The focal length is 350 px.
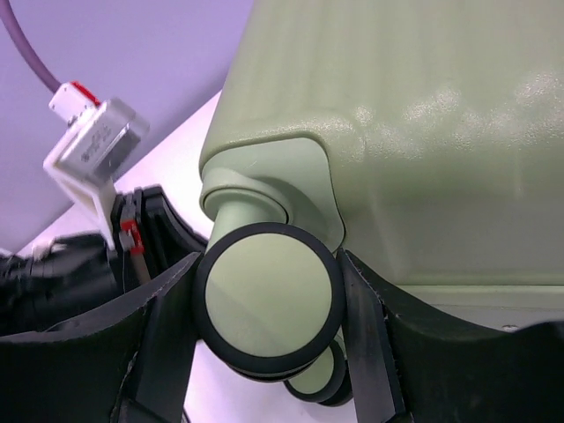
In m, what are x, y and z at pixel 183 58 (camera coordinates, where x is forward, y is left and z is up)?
(0.648, 0.187, 0.291)

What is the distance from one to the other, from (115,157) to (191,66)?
1.805ft

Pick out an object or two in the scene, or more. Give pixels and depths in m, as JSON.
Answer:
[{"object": "wheel", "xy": [270, 300], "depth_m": 0.120}]

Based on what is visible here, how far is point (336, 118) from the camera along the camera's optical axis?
0.134 metres

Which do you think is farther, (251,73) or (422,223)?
(251,73)

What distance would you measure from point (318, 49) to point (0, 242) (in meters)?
0.713

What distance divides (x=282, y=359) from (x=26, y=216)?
2.284 ft

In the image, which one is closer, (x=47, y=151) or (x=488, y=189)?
(x=488, y=189)

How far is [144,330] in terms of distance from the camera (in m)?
0.081

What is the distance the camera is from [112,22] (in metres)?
0.555

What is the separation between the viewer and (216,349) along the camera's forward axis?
11.4 cm

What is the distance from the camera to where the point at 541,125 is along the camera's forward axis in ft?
0.362

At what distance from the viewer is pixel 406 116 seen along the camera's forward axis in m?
0.126

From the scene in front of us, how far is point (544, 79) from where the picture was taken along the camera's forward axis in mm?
112

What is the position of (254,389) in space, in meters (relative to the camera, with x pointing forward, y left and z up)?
(0.334, 0.029, -0.169)

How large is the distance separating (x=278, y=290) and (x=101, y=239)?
12.9 cm

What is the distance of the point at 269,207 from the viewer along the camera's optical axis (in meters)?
0.150
